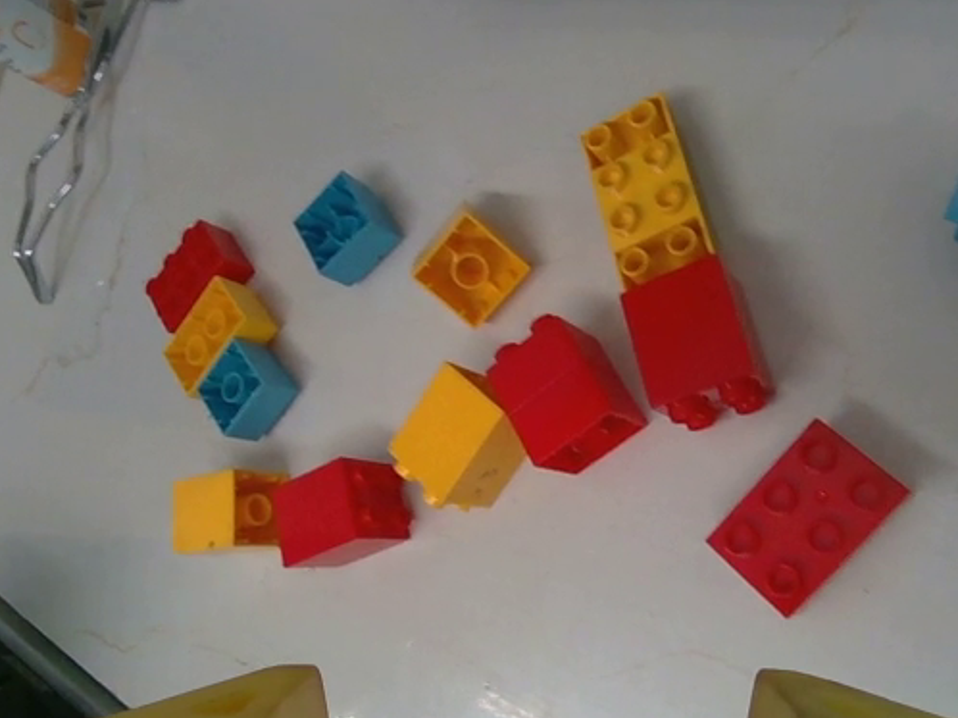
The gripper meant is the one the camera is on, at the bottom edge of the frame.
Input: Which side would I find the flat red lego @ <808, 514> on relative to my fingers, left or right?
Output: Right.
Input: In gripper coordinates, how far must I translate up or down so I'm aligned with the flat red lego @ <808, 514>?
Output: 4.1 cm down.
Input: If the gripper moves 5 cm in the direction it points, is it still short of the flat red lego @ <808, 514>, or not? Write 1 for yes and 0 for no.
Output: 1
